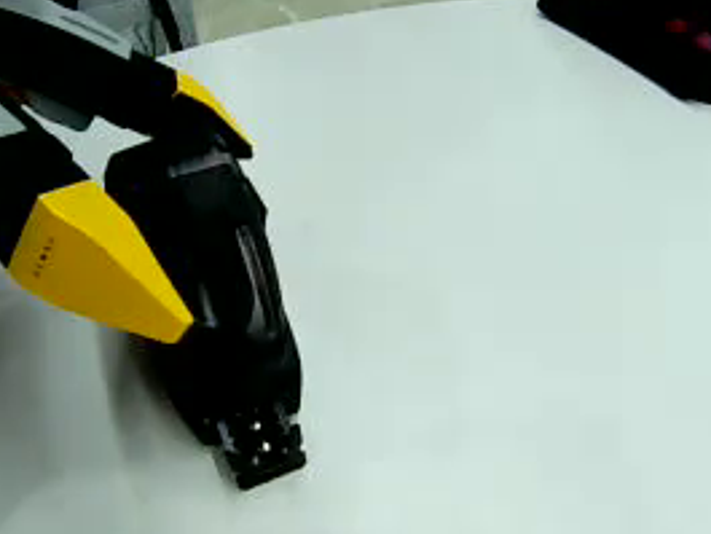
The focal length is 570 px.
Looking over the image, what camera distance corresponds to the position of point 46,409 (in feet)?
0.651

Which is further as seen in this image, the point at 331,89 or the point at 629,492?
the point at 331,89

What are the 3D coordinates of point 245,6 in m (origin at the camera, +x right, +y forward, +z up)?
(-0.585, 2.831, 1.426)

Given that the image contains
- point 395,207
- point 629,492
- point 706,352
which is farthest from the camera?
point 395,207

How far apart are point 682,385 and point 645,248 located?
8.0cm

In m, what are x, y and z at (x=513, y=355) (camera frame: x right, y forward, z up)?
(0.060, 0.209, -0.033)

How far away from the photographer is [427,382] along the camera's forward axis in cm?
20.3

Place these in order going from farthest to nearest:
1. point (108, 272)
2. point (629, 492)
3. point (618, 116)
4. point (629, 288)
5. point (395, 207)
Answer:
point (618, 116)
point (395, 207)
point (629, 288)
point (629, 492)
point (108, 272)

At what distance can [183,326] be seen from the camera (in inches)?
5.65

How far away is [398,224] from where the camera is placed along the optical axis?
270 mm

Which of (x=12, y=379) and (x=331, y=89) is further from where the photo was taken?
(x=331, y=89)

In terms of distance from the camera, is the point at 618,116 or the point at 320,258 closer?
the point at 320,258

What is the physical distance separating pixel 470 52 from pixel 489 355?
315 millimetres

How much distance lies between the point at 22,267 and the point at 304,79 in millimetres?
320

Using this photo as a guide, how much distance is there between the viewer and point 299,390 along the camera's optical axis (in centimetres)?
18.5

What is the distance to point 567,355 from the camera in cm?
20.6

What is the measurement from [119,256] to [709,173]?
1.070 ft

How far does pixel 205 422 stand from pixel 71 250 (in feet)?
0.260

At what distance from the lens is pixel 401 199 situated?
0.936ft

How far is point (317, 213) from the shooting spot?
281 millimetres

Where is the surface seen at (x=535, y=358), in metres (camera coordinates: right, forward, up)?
(0.068, 0.206, -0.034)

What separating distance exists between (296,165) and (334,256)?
0.085m

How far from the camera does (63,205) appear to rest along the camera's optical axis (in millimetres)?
127
